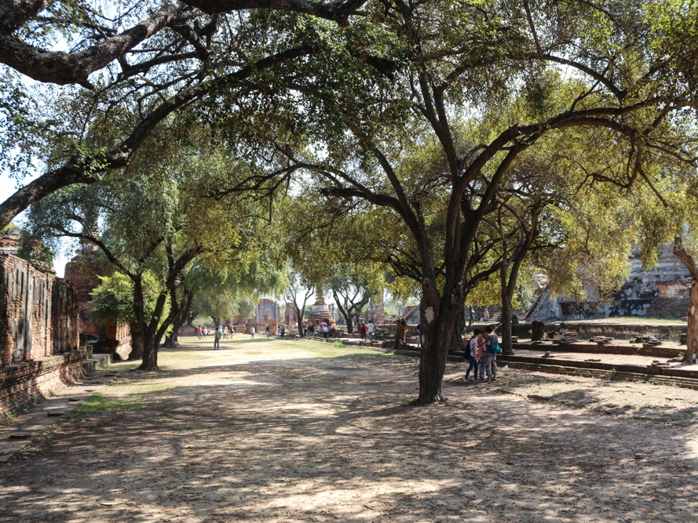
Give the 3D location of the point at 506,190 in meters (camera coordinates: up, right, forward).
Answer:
(1.92, 4.27, 14.24)

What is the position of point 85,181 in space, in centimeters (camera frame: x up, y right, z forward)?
(97, -317, 648)

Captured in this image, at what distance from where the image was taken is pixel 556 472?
5410 millimetres

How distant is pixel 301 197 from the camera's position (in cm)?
1446

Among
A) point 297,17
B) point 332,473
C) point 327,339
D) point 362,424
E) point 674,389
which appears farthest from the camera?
point 327,339

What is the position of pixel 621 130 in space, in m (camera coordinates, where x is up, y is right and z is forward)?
(2.13, 4.43, 8.46)

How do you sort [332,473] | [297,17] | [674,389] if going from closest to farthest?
[332,473]
[297,17]
[674,389]

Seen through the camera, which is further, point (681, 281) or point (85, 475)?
point (681, 281)

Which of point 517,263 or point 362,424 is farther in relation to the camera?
point 517,263

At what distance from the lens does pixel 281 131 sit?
7.80 meters

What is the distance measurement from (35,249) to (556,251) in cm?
1788

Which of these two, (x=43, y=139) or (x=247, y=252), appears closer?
(x=43, y=139)

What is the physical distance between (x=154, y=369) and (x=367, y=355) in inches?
381

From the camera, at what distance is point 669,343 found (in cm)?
1796

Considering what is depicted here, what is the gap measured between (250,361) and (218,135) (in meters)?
16.1

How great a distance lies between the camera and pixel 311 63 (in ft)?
22.7

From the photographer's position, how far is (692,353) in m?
12.5

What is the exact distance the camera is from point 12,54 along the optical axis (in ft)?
15.8

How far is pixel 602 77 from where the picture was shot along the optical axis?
832 centimetres

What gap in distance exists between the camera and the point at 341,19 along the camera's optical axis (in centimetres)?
675

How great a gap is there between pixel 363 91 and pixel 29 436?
21.7ft

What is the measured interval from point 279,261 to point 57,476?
10.4 meters

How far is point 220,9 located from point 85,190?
12622mm
